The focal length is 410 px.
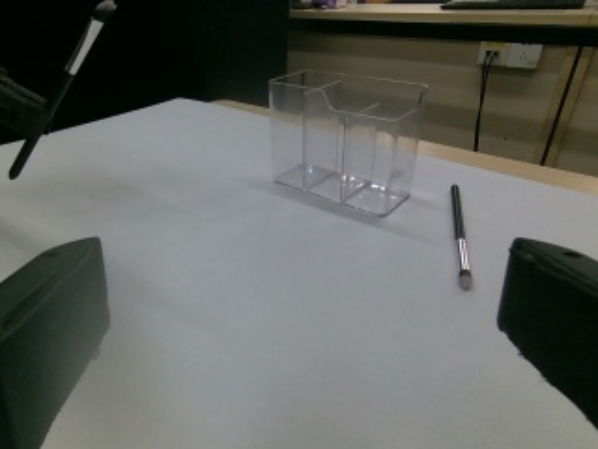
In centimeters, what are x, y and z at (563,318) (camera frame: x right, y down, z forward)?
(4.5, 1.6, 7.2)

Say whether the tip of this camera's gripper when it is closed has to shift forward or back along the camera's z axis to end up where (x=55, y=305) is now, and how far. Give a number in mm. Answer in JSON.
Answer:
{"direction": "back", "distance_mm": 48}

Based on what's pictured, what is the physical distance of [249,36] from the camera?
1266mm

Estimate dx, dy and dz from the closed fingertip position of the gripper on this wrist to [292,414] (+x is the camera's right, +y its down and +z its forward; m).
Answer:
(-0.003, 0.085, 0.082)

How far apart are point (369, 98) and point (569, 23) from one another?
0.808 metres

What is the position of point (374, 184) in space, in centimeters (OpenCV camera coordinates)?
(6.2, -3.3, 34.3)

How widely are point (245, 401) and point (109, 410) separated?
6.8 centimetres

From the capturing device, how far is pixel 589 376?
69 mm

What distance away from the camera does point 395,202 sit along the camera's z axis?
36.0 centimetres

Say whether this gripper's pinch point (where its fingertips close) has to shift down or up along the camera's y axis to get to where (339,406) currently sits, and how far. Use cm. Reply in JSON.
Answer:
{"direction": "down", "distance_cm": 8.2}

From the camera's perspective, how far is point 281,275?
0.286 metres

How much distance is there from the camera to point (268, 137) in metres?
0.534

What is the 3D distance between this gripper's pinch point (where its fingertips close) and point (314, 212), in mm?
251

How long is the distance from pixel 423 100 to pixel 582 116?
48.55 inches

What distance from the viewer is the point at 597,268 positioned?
73 mm

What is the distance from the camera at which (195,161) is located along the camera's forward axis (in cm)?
46.5

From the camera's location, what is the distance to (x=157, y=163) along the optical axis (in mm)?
459

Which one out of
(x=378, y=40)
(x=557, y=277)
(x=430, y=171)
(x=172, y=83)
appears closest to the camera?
(x=557, y=277)

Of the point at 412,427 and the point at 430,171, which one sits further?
the point at 430,171

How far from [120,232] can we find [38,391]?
0.965 ft

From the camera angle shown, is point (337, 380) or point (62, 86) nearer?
point (337, 380)

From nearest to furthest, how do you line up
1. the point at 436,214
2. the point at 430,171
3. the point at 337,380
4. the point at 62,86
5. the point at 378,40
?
the point at 337,380, the point at 62,86, the point at 436,214, the point at 430,171, the point at 378,40

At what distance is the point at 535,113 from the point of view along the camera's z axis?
1348 mm

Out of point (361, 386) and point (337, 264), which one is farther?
point (337, 264)

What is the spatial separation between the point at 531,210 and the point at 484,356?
0.191m

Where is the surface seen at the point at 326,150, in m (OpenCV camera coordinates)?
(0.023, -0.065, 0.358)

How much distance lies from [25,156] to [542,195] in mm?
436
